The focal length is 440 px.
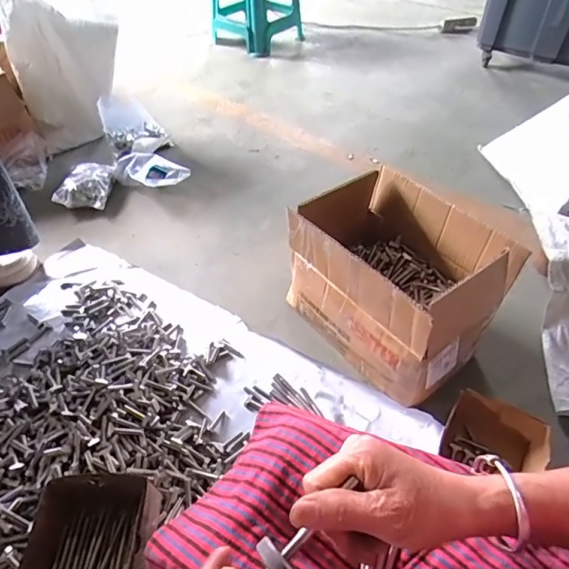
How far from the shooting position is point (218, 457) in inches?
29.14

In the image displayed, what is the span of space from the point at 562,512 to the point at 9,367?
3.108ft

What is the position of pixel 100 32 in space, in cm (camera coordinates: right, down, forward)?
(-53.1, -72.8, 126.8)

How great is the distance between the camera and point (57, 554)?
0.547 m

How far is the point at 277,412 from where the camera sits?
0.450 metres

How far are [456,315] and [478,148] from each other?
915mm

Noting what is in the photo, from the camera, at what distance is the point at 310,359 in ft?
2.902

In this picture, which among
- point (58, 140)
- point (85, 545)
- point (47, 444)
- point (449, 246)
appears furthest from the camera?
point (58, 140)

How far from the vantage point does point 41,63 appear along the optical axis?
1.339 meters

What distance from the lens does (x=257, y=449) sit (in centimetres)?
40.9

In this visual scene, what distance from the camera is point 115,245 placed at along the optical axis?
1.168m

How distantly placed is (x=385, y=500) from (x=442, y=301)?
43.0 cm

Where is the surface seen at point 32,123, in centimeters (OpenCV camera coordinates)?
(-77.4, -49.6, 135.2)

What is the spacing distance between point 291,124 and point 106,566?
1344 mm

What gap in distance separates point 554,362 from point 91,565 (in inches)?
33.68

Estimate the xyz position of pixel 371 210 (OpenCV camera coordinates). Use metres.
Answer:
(0.189, -0.161, 0.955)

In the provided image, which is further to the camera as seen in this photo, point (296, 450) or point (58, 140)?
point (58, 140)

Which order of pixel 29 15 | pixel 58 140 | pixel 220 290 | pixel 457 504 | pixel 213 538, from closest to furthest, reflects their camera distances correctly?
pixel 457 504 → pixel 213 538 → pixel 220 290 → pixel 29 15 → pixel 58 140

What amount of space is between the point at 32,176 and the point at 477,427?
1.400 metres

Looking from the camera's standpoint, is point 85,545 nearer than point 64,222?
Yes

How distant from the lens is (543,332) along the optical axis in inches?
35.65

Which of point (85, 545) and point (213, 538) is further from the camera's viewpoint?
point (85, 545)

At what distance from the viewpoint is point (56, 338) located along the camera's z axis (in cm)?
93.8
